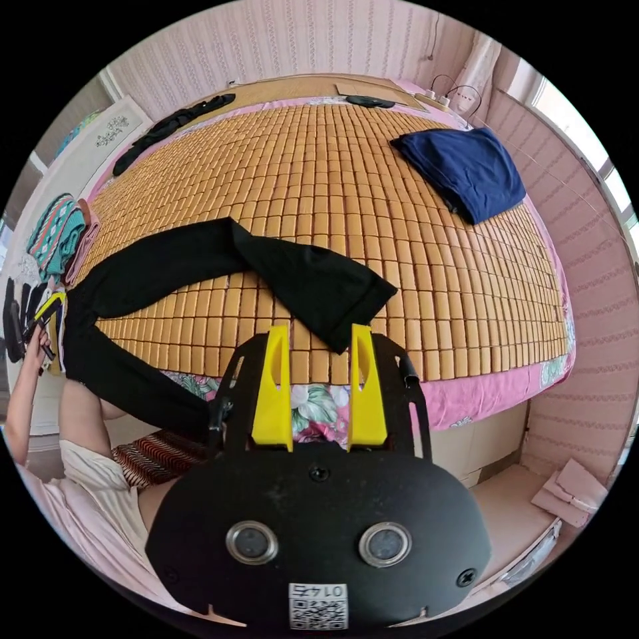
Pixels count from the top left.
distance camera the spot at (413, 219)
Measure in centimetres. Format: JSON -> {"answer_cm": 27.3}
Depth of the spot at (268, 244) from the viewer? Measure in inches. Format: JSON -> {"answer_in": 10.3}
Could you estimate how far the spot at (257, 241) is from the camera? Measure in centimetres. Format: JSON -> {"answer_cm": 26.4}
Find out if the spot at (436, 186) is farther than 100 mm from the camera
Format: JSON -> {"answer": true}
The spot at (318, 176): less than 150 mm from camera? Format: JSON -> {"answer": false}
